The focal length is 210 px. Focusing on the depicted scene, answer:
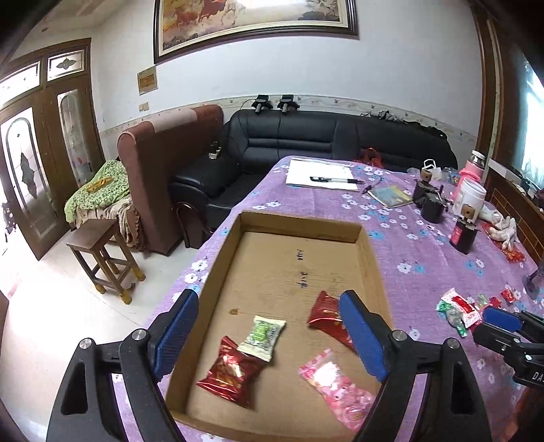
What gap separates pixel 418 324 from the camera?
206 mm

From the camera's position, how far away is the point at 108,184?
1.562 m

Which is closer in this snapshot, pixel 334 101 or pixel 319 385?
pixel 319 385

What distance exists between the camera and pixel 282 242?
0.333m

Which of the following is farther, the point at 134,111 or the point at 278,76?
the point at 134,111

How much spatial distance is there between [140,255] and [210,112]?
4.152 feet

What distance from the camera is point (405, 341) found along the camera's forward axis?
6.2 cm

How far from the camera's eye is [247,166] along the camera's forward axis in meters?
1.488

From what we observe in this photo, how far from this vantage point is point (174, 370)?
14.5 centimetres

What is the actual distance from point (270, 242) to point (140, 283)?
1287 millimetres

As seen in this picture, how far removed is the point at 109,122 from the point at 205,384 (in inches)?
127.10

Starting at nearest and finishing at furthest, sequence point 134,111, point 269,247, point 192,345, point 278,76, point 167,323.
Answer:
point 167,323, point 192,345, point 269,247, point 278,76, point 134,111

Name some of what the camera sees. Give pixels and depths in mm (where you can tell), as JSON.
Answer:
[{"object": "pink bottle", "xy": [471, 170]}, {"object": "pink packet", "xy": [335, 386], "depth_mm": 147}, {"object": "pen", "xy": [337, 180], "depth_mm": 528}, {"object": "red packet", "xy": [230, 371], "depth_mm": 159}, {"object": "green-and-white candy", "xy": [262, 337], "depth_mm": 191}, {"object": "booklet", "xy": [391, 196], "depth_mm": 462}]

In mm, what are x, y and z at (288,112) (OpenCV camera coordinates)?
(143, -909, 1361)

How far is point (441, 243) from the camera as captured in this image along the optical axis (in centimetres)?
31.9

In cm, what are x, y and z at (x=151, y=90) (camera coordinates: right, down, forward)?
(-126.0, -154.0, 158.0)

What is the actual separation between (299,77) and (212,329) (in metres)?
1.746

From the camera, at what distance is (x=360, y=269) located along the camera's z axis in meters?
0.288
